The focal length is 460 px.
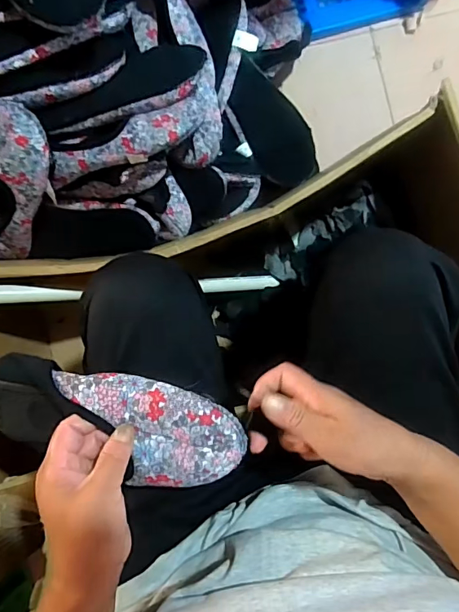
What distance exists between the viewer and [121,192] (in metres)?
0.650

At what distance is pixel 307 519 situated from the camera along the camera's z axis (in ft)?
1.280

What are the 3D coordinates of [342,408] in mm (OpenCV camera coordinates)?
(87, 80, 343)

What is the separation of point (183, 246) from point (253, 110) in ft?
0.947

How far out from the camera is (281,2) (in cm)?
83.3

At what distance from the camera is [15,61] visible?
564 millimetres

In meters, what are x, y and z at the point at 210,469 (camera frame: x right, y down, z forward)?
(-0.015, 0.135, 0.362)

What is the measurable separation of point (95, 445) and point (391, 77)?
881 mm

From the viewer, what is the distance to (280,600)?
305 mm

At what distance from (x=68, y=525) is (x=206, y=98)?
0.543 meters

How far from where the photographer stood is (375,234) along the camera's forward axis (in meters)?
0.427

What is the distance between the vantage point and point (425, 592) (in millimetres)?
300

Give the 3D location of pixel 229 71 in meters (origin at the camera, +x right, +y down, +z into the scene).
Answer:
(0.001, -0.339, 0.708)

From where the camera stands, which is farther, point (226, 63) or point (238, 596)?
point (226, 63)

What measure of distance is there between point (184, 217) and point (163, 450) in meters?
0.388

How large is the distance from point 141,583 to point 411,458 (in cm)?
26.5

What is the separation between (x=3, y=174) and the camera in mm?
570

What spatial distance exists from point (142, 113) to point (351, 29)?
0.565 metres

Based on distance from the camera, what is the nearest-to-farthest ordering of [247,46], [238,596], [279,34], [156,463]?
[238,596], [156,463], [247,46], [279,34]

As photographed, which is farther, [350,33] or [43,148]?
[350,33]

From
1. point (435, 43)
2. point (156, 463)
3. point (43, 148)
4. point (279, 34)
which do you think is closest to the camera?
point (156, 463)

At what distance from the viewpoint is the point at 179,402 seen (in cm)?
35.3

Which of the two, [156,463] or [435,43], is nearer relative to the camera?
[156,463]
